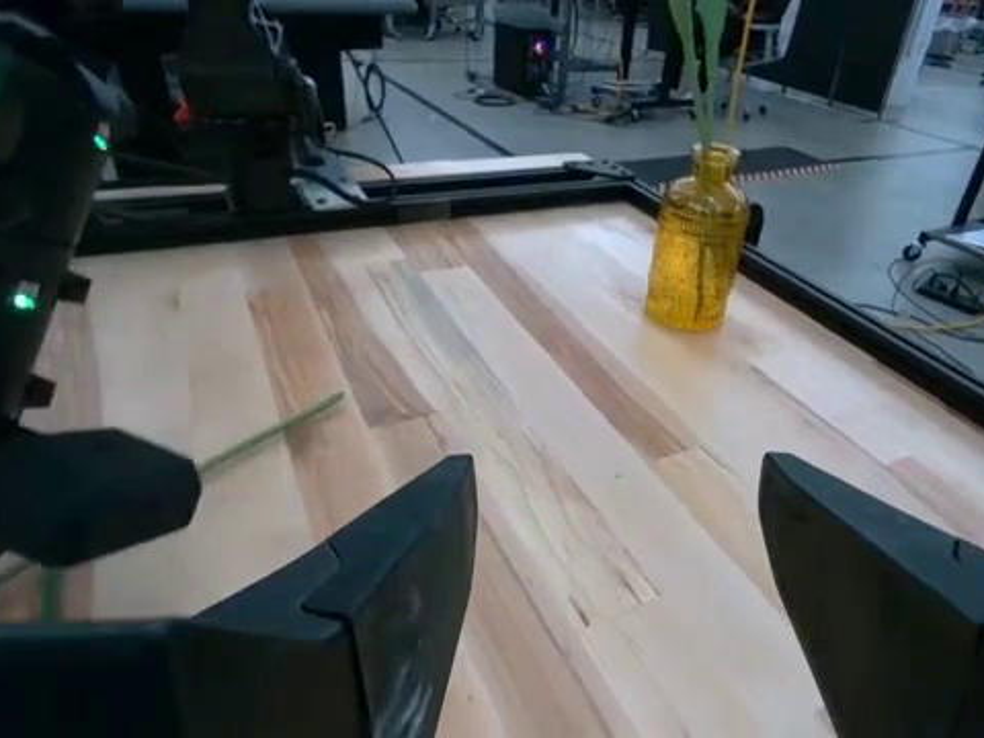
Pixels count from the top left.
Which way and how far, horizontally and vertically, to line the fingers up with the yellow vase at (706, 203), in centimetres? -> About 9.3 cm right and 0.4 cm up.
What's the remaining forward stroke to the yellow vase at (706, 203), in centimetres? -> About 38.1 cm, forward only.
